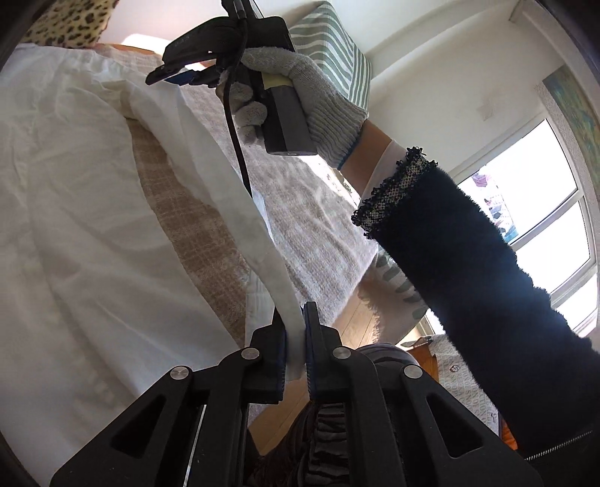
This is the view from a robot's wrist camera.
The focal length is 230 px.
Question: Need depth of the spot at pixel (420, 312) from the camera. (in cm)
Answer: It's roughly 54.3 centimetres from the lens.

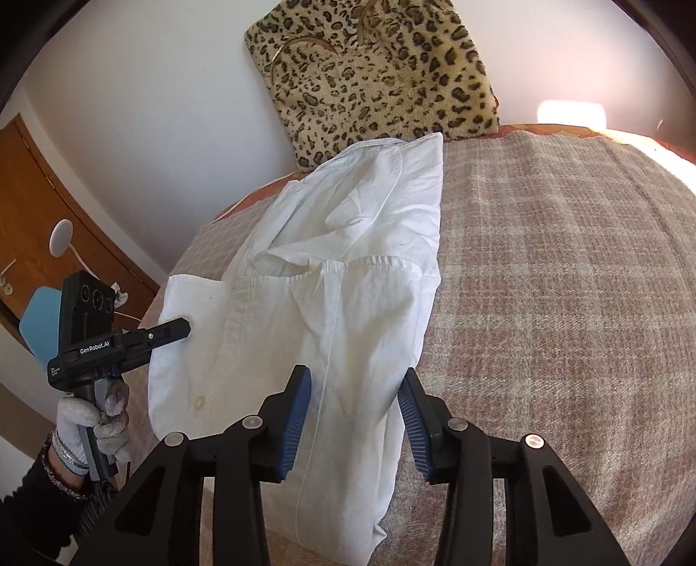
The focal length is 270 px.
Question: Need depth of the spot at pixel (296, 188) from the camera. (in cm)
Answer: It's roughly 35.4 centimetres from the lens.

